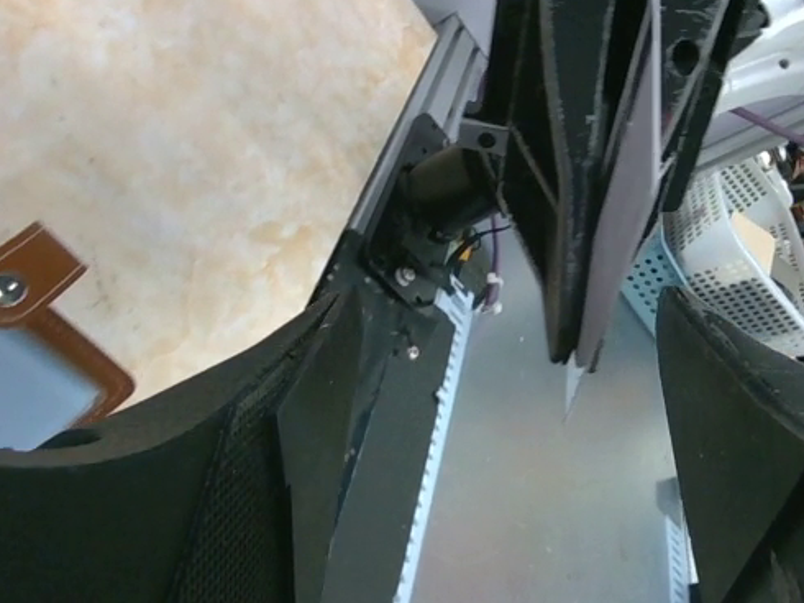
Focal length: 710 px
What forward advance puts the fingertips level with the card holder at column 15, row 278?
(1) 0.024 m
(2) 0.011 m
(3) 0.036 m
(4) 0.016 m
(3)

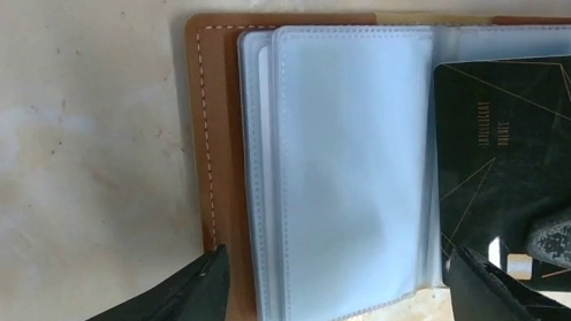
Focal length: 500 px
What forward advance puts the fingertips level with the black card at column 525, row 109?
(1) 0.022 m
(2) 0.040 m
(2)

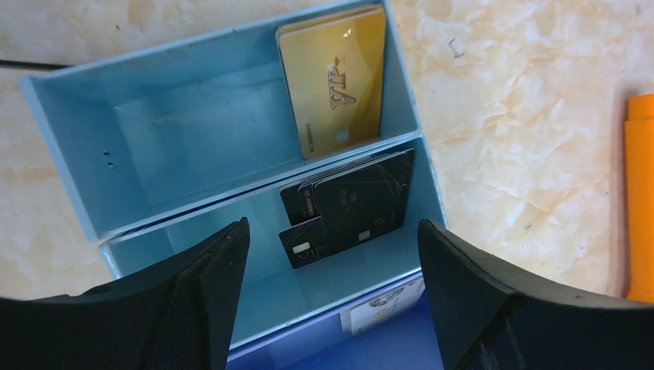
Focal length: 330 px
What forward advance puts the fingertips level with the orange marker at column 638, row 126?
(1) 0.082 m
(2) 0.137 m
(2)

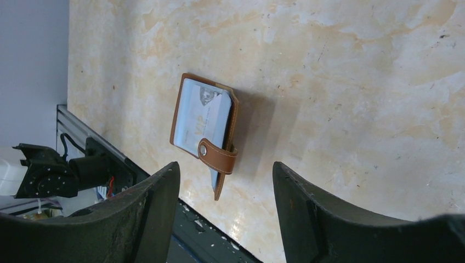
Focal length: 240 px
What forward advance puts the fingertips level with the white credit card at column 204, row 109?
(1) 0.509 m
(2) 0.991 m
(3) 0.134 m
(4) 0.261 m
(3)

